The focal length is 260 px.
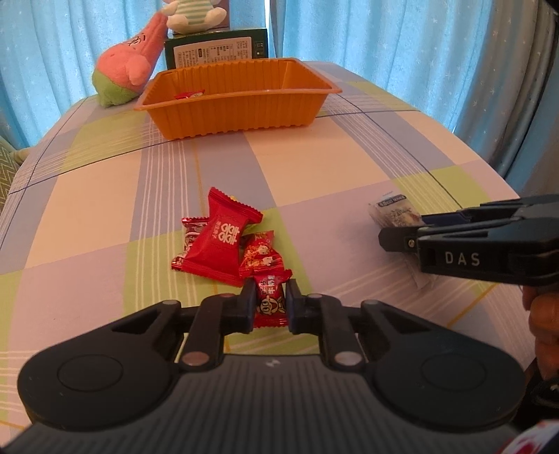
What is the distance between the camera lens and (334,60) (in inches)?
28.55

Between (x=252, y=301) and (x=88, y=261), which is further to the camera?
(x=88, y=261)

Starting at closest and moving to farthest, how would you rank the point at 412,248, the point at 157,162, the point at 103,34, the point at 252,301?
the point at 252,301, the point at 412,248, the point at 157,162, the point at 103,34

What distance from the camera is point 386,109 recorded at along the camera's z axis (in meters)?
0.431

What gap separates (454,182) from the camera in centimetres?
28.8

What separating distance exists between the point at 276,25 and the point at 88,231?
28.36 inches

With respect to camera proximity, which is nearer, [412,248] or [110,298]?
[412,248]

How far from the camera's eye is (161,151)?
1.053 feet

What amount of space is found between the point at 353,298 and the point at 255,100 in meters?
0.251

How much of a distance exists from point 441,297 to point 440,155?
0.252 meters

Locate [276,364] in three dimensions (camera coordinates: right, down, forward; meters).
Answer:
(0.001, 0.036, 0.058)

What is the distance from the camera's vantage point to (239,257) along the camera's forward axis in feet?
0.644

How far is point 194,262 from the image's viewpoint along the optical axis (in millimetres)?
186

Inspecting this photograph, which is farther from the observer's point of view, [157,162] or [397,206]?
[157,162]

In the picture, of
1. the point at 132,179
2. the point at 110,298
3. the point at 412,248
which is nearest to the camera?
the point at 412,248

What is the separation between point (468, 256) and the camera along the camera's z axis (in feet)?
0.308

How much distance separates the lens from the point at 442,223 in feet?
0.579

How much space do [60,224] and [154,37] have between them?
45.9cm

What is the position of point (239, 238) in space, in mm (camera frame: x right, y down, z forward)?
(-24, 13, 192)

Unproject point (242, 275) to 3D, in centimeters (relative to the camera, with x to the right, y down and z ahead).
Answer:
(-2.1, 3.9, 18.5)

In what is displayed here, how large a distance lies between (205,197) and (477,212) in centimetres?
24.9

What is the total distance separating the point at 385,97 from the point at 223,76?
1.111 feet

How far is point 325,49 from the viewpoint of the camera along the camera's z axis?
706mm
